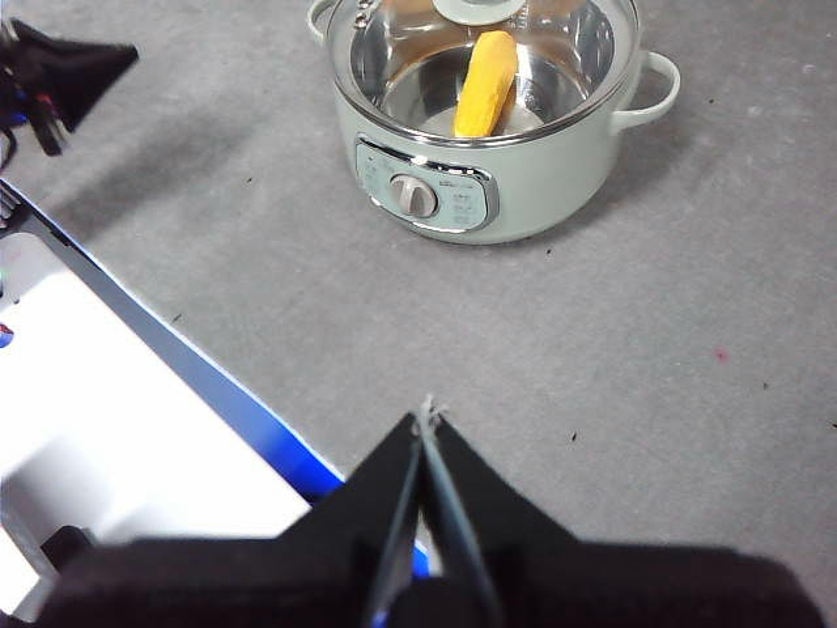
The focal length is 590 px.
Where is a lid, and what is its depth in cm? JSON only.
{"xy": [391, 54], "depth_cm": 49.7}
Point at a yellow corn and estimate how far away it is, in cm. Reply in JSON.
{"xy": [485, 84], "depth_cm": 49.2}
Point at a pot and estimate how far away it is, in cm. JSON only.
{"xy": [478, 170], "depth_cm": 40.0}
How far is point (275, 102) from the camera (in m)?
0.613
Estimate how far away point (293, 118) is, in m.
0.601
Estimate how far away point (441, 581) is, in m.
0.068
